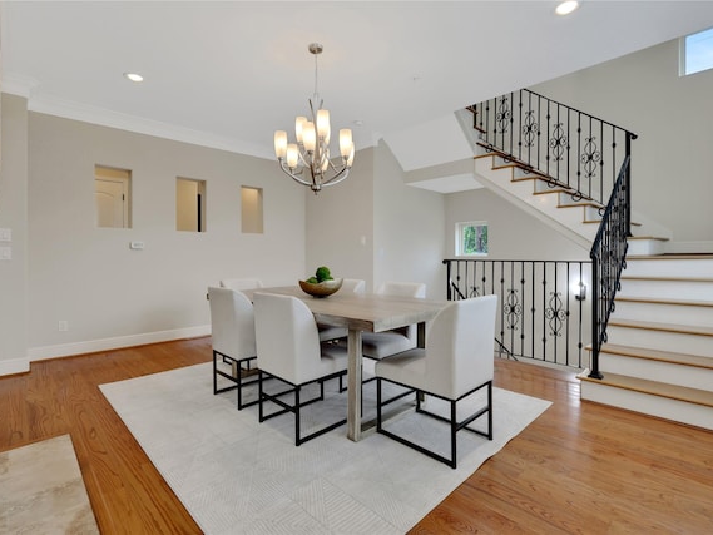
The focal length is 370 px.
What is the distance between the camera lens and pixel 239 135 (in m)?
5.00

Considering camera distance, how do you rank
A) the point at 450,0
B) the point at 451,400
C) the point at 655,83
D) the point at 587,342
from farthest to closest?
1. the point at 587,342
2. the point at 655,83
3. the point at 450,0
4. the point at 451,400

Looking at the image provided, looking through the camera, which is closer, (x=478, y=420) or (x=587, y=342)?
(x=478, y=420)

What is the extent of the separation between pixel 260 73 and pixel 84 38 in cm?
131

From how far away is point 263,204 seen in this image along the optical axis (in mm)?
5612

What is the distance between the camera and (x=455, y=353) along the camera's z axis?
6.21 feet

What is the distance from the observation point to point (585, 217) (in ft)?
13.7

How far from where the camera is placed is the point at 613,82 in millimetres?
5025

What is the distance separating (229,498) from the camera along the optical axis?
1712 millimetres

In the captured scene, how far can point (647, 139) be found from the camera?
478cm

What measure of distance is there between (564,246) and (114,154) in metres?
6.26

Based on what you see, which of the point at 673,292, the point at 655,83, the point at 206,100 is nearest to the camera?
the point at 673,292

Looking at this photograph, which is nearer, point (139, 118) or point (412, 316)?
point (412, 316)

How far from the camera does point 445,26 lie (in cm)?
265

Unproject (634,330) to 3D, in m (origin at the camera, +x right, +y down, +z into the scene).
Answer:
(2.25, 0.51, 2.98)

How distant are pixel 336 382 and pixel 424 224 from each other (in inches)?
148

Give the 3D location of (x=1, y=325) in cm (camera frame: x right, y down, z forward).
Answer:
(-328, 53, 335)

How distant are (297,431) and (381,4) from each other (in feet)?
9.04

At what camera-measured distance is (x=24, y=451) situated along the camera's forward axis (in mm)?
2078

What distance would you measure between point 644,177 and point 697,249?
1.12 meters

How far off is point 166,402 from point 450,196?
5.61 m

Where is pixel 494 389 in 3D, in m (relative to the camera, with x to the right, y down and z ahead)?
(1.13, 1.00, 3.02)

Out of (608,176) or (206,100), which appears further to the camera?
(608,176)
